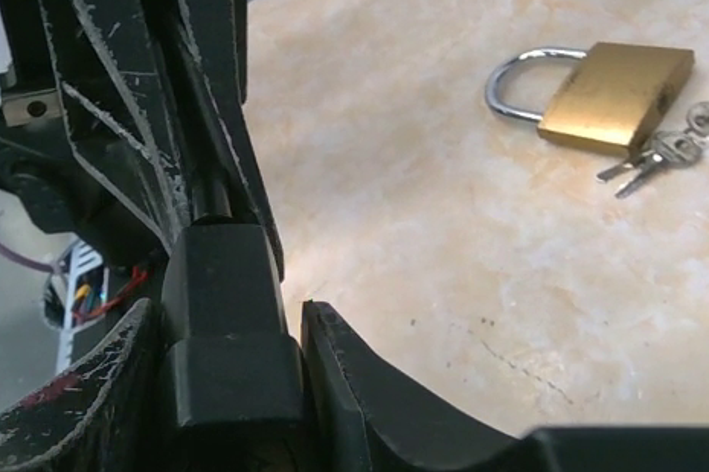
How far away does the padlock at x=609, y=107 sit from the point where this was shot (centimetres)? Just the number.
33.1
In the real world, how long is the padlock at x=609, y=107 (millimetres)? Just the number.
100
